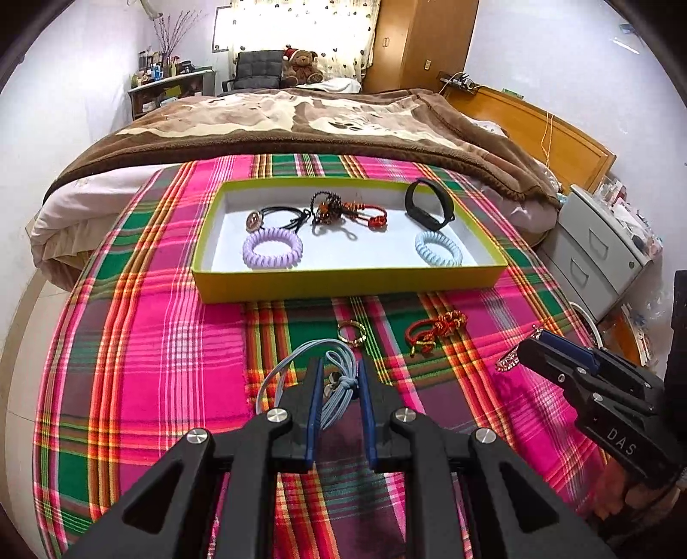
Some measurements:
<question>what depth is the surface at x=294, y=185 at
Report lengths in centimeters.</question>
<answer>27.8 cm</answer>
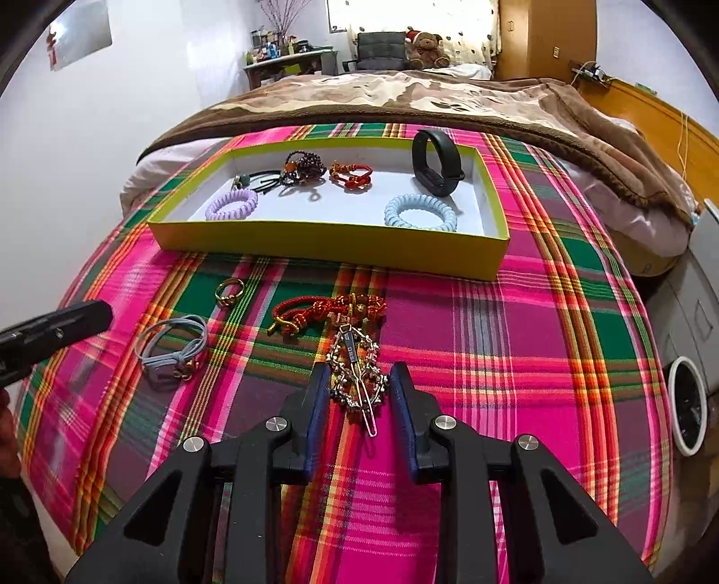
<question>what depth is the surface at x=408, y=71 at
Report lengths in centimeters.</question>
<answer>125.3 cm</answer>
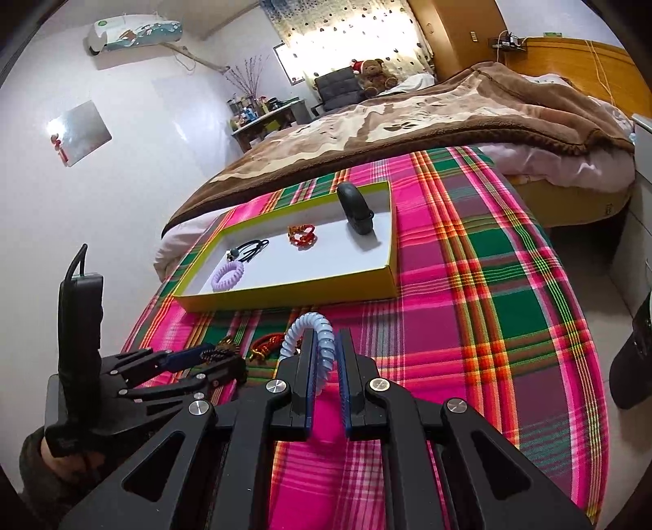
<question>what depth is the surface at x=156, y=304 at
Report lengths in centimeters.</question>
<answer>37.2 cm</answer>
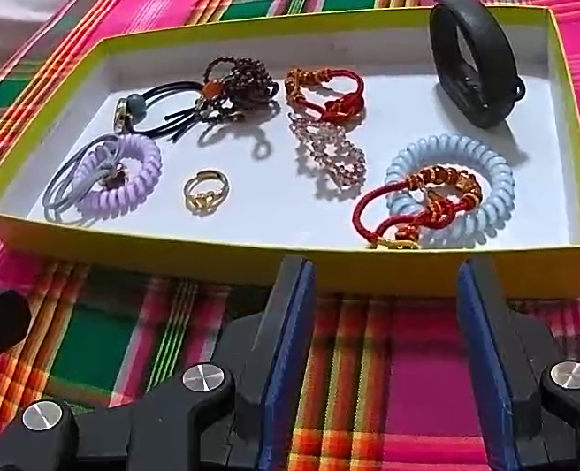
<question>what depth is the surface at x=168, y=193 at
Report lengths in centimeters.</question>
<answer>26.3 cm</answer>
